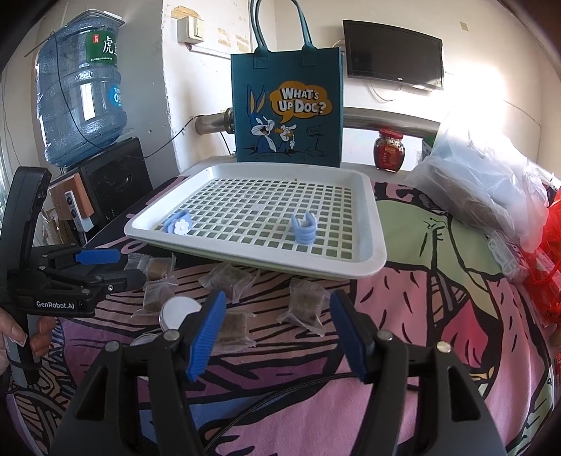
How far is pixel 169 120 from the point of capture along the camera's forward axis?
459mm

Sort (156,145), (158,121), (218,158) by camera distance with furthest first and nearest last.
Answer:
(218,158), (156,145), (158,121)

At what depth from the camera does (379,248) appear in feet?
0.599

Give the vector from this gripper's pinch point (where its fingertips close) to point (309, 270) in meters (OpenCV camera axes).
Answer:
(0.024, -0.009, 0.040)

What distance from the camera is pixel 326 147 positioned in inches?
17.50

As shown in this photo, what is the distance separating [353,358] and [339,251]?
0.505 feet

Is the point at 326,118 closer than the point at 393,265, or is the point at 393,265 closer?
the point at 393,265

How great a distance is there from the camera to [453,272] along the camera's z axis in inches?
7.34

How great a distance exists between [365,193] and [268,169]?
19.0 cm

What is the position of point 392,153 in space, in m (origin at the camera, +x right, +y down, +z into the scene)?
(0.276, -0.200, 0.437)

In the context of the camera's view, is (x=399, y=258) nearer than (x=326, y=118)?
Yes

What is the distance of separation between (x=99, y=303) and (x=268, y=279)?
20.3cm

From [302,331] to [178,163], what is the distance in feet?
1.817

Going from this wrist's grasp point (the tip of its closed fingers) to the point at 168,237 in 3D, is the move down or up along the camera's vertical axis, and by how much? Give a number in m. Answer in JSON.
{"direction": "up", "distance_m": 0.036}

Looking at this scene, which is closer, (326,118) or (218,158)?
(326,118)

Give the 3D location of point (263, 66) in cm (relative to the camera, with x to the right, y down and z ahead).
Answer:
(-3.2, -38.8, 37.8)

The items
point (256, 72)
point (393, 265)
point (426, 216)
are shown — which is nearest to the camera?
point (393, 265)

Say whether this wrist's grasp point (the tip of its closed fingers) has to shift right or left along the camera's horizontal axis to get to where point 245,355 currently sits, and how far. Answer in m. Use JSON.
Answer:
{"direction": "left", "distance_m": 0.025}

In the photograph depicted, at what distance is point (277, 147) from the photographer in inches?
18.94

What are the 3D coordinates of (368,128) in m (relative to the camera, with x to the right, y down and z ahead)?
(0.241, -0.287, 0.485)

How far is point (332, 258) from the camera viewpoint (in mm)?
212

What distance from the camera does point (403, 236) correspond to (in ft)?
0.818

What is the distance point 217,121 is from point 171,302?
0.563 m

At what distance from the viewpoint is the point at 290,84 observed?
395 mm

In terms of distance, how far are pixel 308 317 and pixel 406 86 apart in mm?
1686

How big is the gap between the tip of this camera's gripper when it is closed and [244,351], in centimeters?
6.0

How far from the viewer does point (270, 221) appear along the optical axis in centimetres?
27.4
